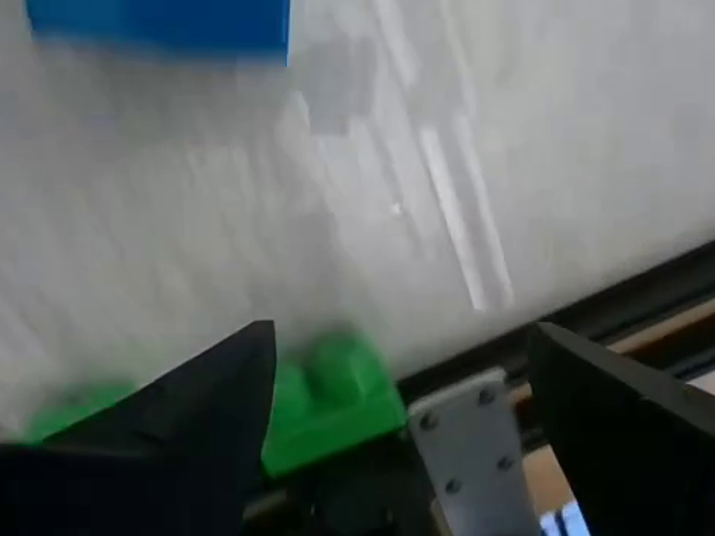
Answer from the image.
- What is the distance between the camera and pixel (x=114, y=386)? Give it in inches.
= 8.3
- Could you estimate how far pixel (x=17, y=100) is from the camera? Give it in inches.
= 6.1
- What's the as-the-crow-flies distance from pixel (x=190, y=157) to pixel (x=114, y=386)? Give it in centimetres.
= 10.7
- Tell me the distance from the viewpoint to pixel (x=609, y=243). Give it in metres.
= 0.236
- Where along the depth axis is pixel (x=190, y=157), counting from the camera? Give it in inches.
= 6.9
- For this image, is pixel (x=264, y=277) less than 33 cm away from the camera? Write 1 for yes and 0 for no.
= 1
